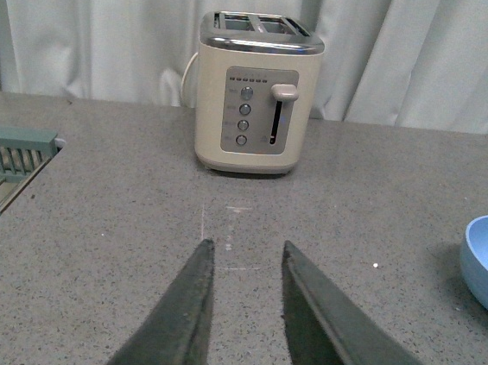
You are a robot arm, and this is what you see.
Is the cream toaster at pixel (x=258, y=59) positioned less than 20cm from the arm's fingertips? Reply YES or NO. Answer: NO
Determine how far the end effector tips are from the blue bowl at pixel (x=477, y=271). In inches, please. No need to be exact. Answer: 12
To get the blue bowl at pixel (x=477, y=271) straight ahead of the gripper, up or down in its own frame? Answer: down
